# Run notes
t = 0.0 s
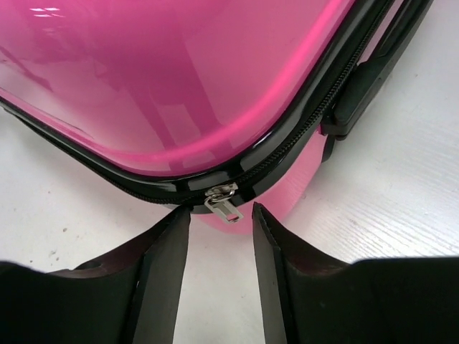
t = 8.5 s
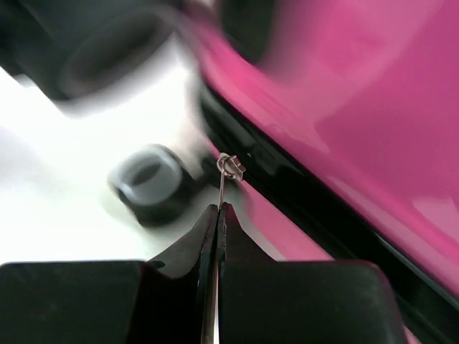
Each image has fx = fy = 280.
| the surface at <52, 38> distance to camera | 0.111 m |
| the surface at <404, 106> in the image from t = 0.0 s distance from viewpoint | 0.253 m |
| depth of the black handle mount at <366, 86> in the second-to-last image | 0.168 m |
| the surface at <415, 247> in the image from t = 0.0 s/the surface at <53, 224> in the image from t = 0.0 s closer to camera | The surface at <415, 247> in the image from t = 0.0 s |
